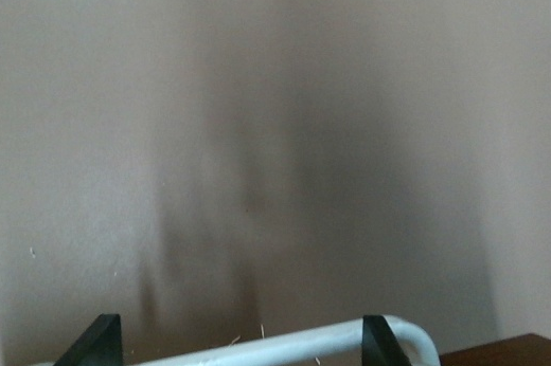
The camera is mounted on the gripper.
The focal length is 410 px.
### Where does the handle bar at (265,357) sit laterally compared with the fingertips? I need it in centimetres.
right by 0.9 cm

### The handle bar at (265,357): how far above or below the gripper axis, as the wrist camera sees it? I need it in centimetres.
down by 0.9 cm

